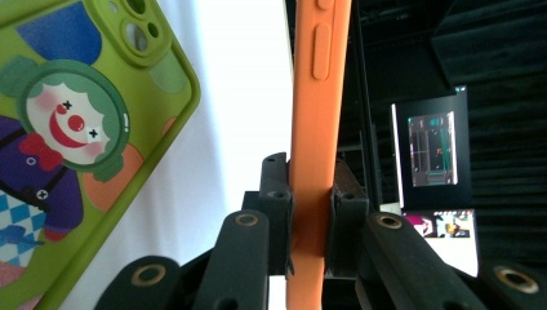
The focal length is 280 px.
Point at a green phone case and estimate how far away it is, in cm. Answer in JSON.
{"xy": [70, 149], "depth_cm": 9.8}
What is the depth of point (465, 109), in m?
1.32
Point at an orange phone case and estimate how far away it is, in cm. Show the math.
Pixel: (315, 129)
Edge pixels: (292, 153), (336, 155)
Size in the image = sqrt((336 - 292)**2 + (155 - 153)**2) = 44 px
Actual size ~ 1.2 cm
Depth = focal length * actual size / size in the image = 280 * 1.2 / 44 = 7.6 cm
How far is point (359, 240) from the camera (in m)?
0.08
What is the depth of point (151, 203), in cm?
14.5
